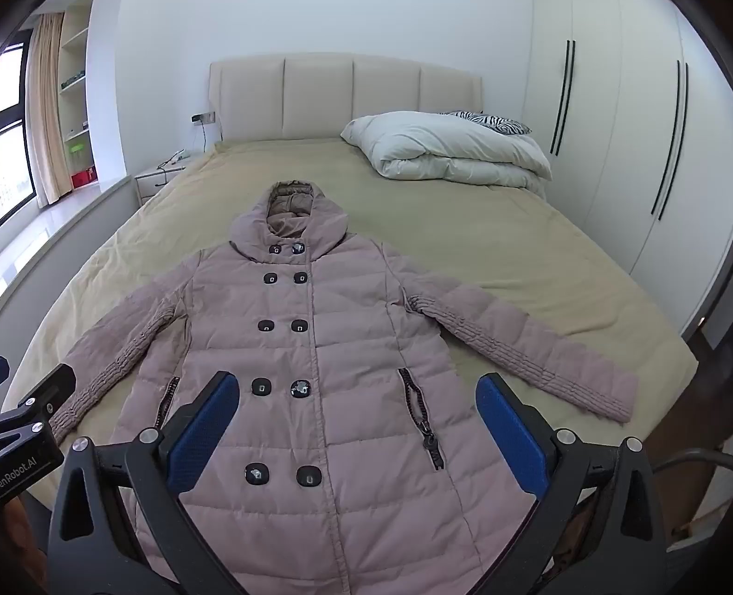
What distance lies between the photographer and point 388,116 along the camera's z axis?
1.055 meters

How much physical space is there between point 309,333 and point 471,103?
1925 millimetres

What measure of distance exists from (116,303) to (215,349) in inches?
11.20

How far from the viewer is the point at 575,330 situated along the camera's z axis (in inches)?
17.21

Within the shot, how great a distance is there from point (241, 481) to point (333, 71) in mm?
1852

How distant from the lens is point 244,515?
0.614ft

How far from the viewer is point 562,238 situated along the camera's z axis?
29.84 inches

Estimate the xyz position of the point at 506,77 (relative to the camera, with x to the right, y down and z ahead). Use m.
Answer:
(1.055, -1.616, 1.460)

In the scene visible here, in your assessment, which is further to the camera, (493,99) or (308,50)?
(493,99)

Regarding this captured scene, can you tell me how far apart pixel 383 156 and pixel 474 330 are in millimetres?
794

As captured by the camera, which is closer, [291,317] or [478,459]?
[478,459]

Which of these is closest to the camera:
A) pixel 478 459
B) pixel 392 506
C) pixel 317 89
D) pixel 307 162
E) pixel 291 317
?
pixel 392 506

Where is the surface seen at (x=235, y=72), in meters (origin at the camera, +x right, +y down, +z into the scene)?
(-0.778, -1.357, 1.190)

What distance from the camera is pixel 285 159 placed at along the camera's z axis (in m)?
1.161

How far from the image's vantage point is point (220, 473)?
216mm

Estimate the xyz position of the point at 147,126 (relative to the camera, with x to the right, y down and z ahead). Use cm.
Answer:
(-147.0, -115.5, 124.5)

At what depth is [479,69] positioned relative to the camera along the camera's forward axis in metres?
1.428

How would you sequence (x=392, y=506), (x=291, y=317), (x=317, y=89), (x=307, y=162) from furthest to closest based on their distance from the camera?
1. (x=317, y=89)
2. (x=307, y=162)
3. (x=291, y=317)
4. (x=392, y=506)

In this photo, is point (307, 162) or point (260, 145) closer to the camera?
point (307, 162)

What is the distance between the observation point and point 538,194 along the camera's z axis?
45.90 inches

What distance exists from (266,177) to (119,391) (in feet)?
2.919

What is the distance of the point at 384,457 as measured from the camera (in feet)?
0.848

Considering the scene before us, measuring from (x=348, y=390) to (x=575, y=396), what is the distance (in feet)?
1.090
